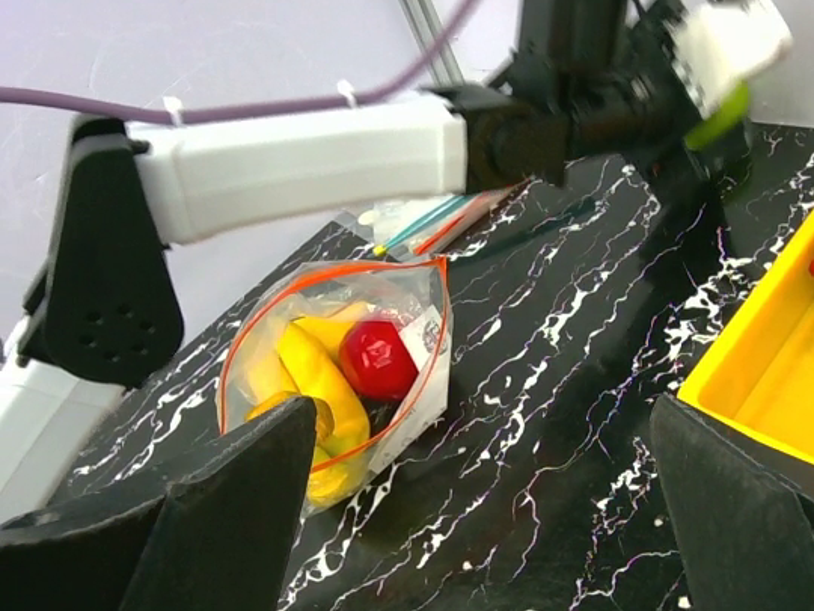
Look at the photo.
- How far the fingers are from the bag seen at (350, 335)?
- 35.2 centimetres.
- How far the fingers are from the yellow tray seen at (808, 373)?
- 32.1 centimetres.
